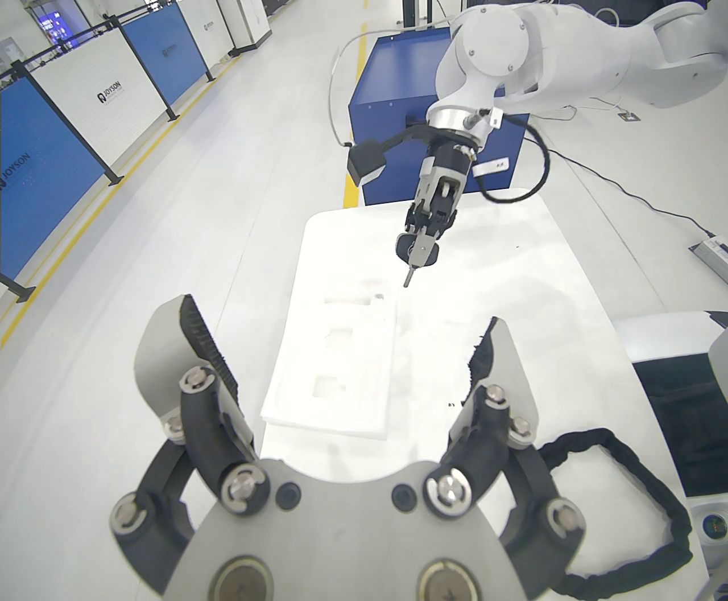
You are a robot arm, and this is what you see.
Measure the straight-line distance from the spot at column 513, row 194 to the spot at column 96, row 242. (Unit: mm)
Looks like 2894 mm.

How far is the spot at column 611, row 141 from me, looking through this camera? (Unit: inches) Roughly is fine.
That's 64 in.

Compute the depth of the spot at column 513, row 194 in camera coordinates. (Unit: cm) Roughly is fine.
Approximately 66 cm.

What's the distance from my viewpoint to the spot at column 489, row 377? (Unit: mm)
94 mm from the camera.

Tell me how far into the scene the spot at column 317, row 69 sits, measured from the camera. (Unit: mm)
Somewhere near 3346 mm.

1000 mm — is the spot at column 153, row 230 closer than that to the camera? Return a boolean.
False

